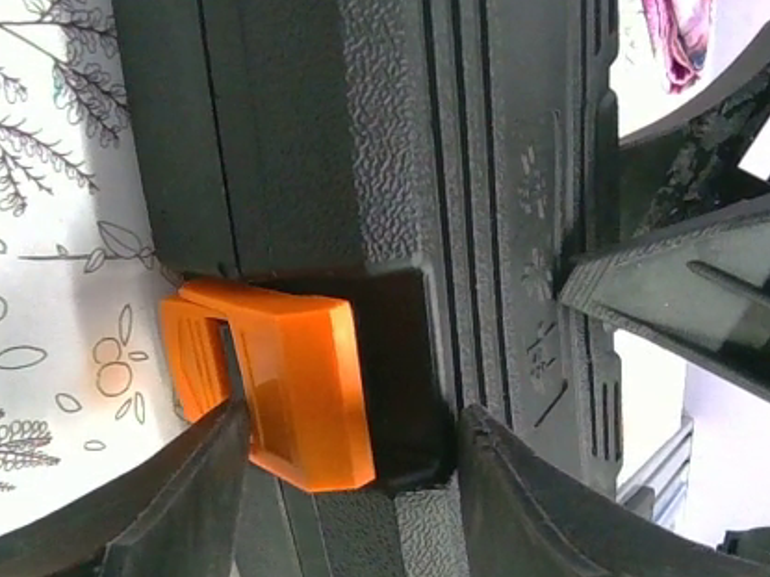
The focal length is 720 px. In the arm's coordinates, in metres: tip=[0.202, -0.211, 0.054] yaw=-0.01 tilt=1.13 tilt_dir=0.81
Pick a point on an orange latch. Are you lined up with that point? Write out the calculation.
Orange latch: at (294, 340)
Spot straight below the gripper: (348, 417)
Error right in the picture ~ -0.021 m
Error up in the picture ~ 0.019 m
Picture right, in the arm's axes = (cos(yaw), sin(yaw)) = (cos(-0.01), sin(-0.01)) = (1.000, -0.010)
Picture up, in the arm's axes = (-sin(yaw), cos(yaw)) = (0.010, 1.000)
Move = error right * picture right + error up * picture up = -0.021 * (1.000, -0.010) + 0.019 * (0.010, 1.000) = (-0.021, 0.019) m
Goal = tip + move = (0.202, -0.211) + (-0.021, 0.019) = (0.181, -0.192) m
Length of the move = sqrt((-0.021)**2 + 0.019**2) = 0.028 m
Lined up (within 0.02 m)? 0.028 >= 0.02, so no
